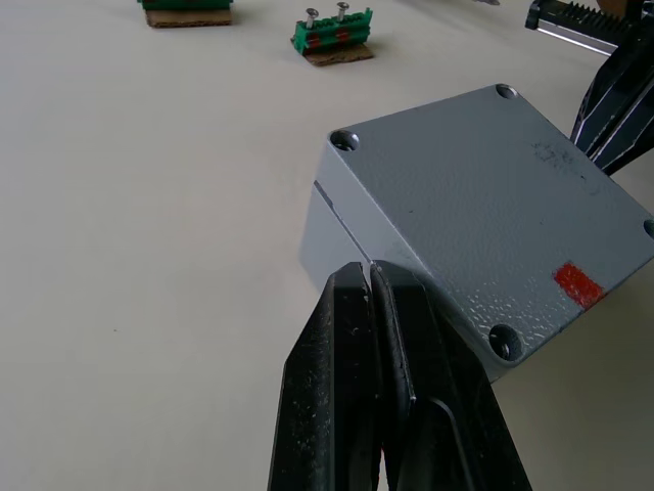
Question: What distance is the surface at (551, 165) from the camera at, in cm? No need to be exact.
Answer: It's 11 cm away.

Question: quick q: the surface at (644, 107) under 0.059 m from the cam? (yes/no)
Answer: No

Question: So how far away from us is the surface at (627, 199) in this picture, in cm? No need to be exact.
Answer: 11 cm or so.

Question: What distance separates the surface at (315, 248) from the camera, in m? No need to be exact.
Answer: Maybe 0.13 m.

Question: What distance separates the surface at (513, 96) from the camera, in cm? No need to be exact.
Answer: Looks like 13 cm.

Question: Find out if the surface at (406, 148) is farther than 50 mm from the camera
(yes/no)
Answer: Yes

